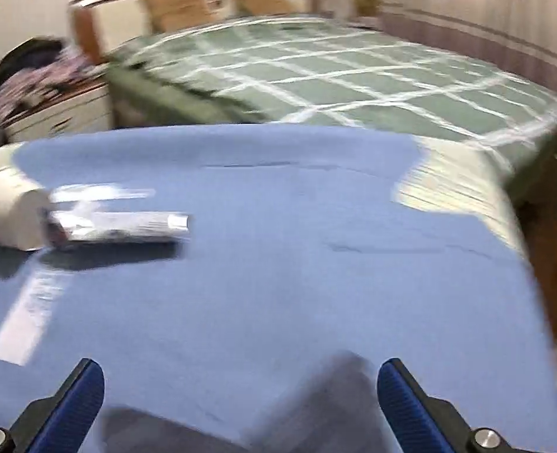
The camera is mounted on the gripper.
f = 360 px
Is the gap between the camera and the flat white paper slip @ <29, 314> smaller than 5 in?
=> no
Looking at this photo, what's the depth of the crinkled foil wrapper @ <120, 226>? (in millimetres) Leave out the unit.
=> 259
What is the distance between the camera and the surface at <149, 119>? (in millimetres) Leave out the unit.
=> 1471
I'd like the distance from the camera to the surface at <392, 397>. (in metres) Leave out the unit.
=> 0.098
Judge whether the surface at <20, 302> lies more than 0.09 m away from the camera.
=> yes
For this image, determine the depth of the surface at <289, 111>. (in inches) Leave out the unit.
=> 37.6
